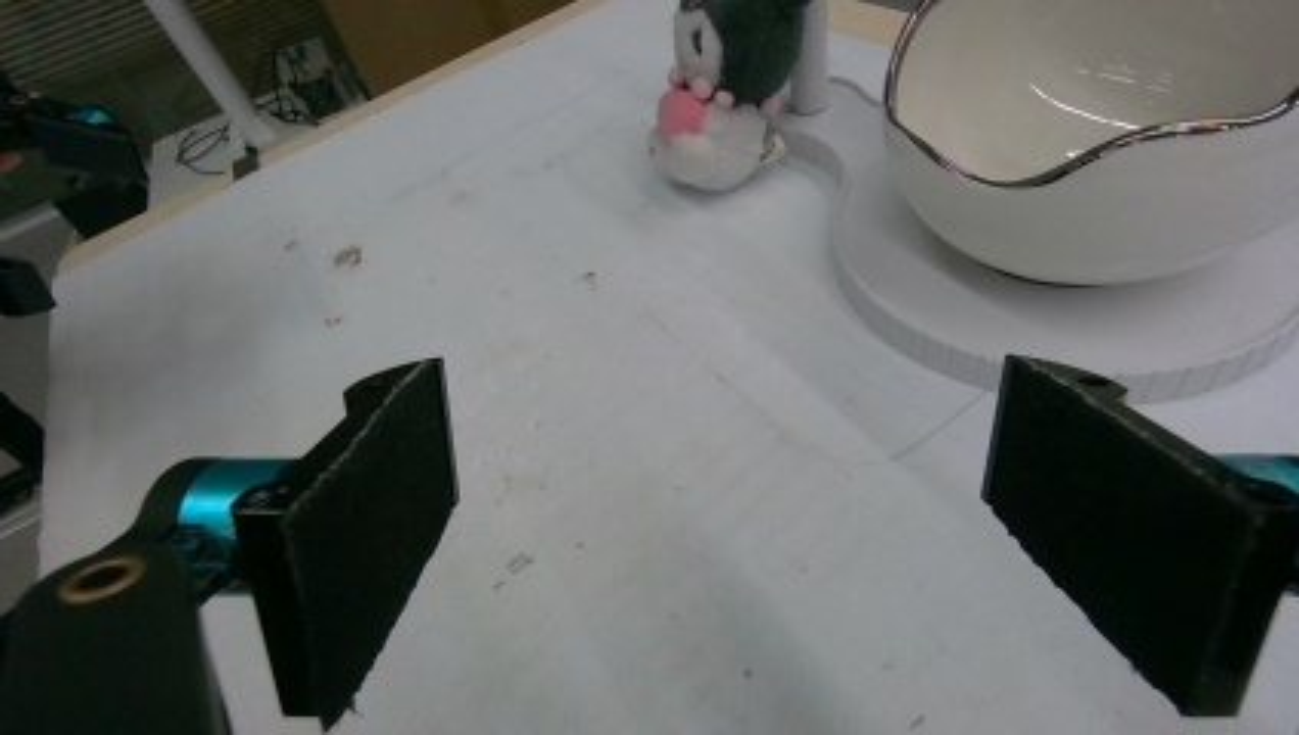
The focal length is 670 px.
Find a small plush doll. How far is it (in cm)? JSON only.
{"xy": [736, 38], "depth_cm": 28.5}
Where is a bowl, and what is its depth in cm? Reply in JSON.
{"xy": [1125, 188], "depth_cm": 17.7}
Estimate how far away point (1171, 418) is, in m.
0.207
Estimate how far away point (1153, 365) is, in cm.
20.6
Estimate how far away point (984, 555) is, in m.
0.192
